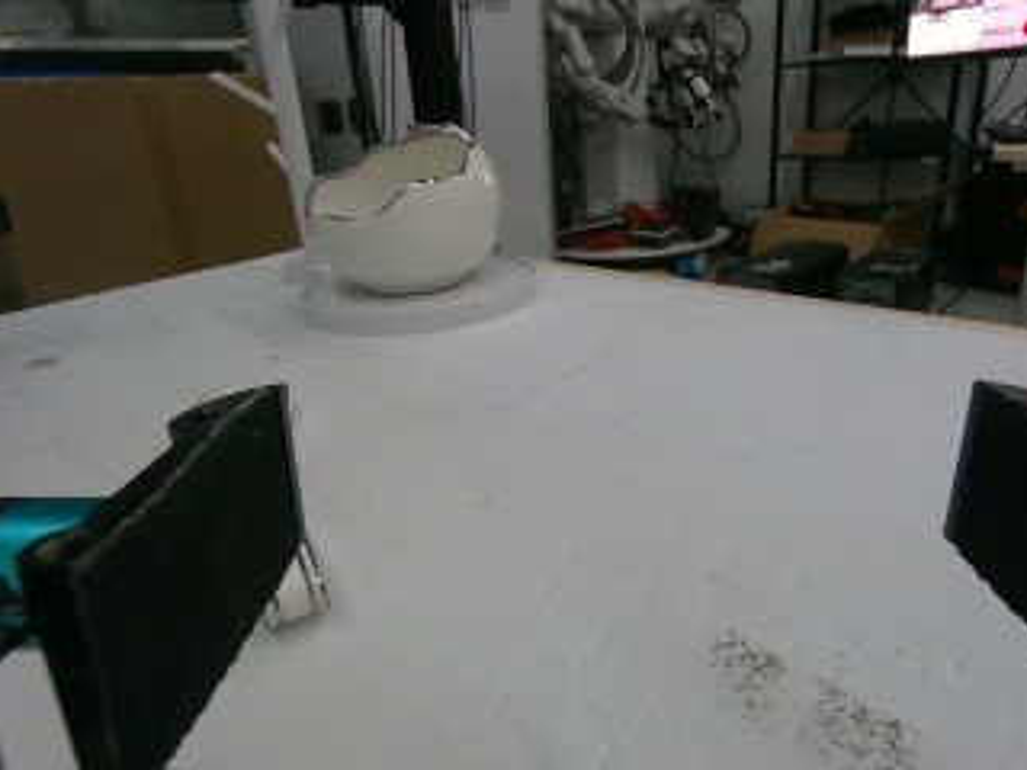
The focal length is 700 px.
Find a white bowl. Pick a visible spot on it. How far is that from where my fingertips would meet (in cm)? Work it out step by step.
Where the fingertips would meet: at (603, 425), depth: about 11.2 cm
White bowl: at (405, 213), depth: about 42.1 cm
Ahead = object depth - fingertip depth = 42.1 - 11.2 = 30.9 cm
Right of the fingertips: about -9.5 cm
Down from the fingertips: about -11.0 cm
Total distance = sqrt(ahead^2 + right^2 + down^2) = sqrt(30.9^2 + (-9.5)^2 + (-11.0)^2) = 34.1 cm
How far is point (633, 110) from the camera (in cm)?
283.4
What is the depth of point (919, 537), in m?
0.21
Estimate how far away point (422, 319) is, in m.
0.44
